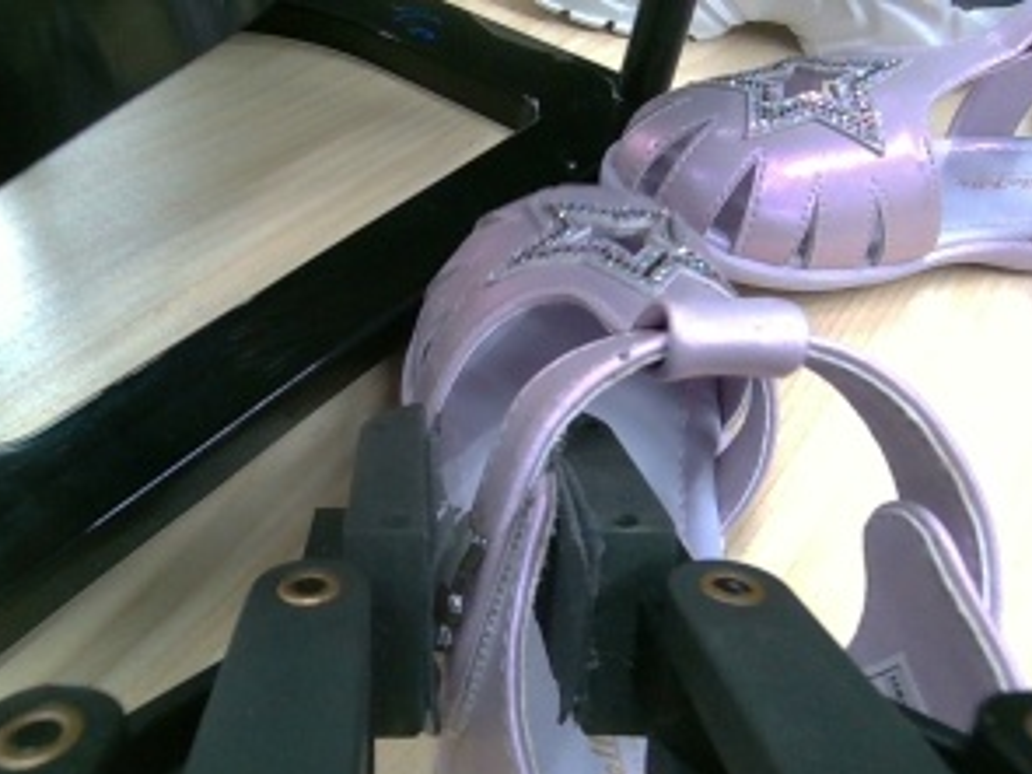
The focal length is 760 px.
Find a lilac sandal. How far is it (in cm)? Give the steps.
Position in the image: (788, 155)
Endpoints: (872, 57), (885, 277)
Size in the image = sqrt((885 - 872)**2 + (277 - 57)**2) = 220 px
Actual size ~ 5.5 cm
Depth = focal length * actual size / size in the image = 760 * 5.5 / 220 = 19.0 cm
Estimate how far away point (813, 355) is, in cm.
8.3
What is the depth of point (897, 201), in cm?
18.4
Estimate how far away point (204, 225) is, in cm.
21.3
